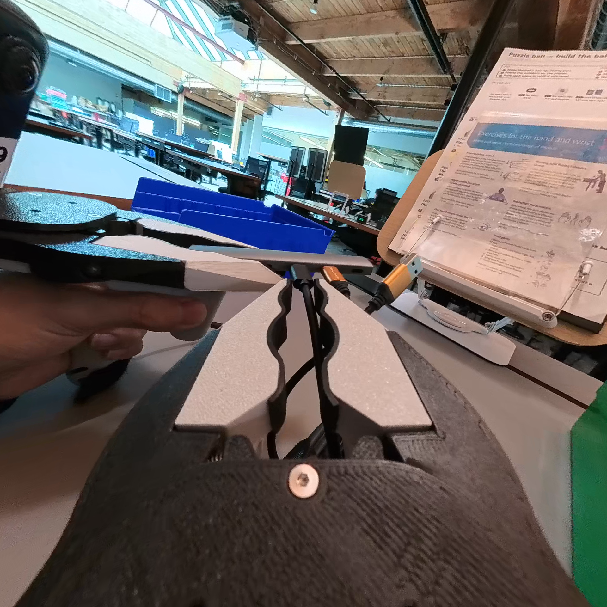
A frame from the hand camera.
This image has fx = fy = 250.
Operator: What's the depth of the spot at pixel (x=427, y=21) in this frame?
Robot: roughly 320.1 centimetres
Operator: Looking at this photo, what's the depth of the spot at pixel (x=437, y=601)?
Robot: roughly 3.7 centimetres
Operator: Work out how far the spot at pixel (x=577, y=62) is from the spot at pixel (x=427, y=21).
Robot: roughly 435.2 centimetres
Operator: camera to the spot at pixel (x=430, y=355) distance pls
Robot: roughly 37.2 centimetres
Operator: What's the distance to the spot at pixel (x=438, y=60) from the camera position?
Robot: roughly 384.3 centimetres
